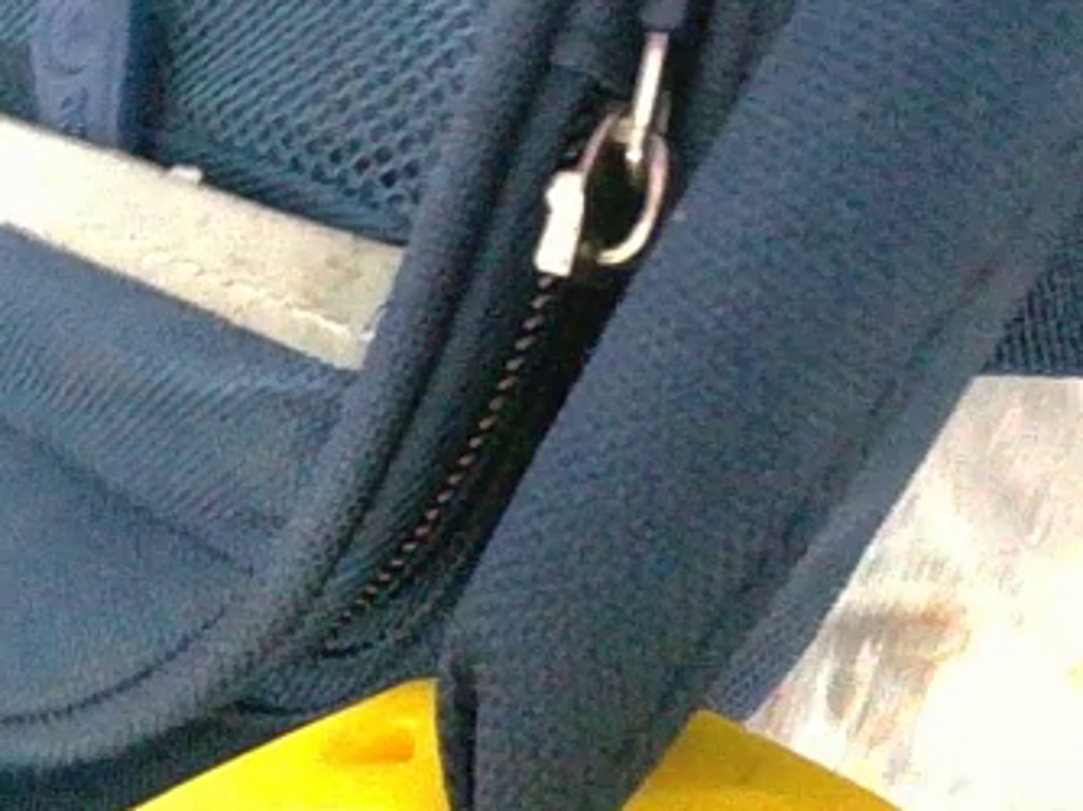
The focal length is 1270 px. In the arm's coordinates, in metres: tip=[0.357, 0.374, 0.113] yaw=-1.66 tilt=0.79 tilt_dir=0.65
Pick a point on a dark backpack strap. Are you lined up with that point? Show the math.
Dark backpack strap: pixel (870, 137)
Going straight down, the gripper lands at: (872, 587)
Offset right in the picture ≈ 0.035 m
Offset up in the picture ≈ 0.038 m
Picture right, in the arm's axes = (cos(yaw), sin(yaw)) = (cos(-1.66), sin(-1.66)) = (-0.089, -0.996)
Picture up, in the arm's axes = (-sin(yaw), cos(yaw)) = (0.996, -0.089)
Move = offset right × picture right + offset up × picture up = 0.035 × (-0.089, -0.996) + 0.038 × (0.996, -0.089) = (0.035, -0.038) m
New position = tip + move = (0.357, 0.374) + (0.035, -0.038) = (0.392, 0.336) m
Length of the move = √(0.035² + (-0.038)²) = 0.052 m
Lined up (within 0.02 m)? 0.052 ≥ 0.02, so no
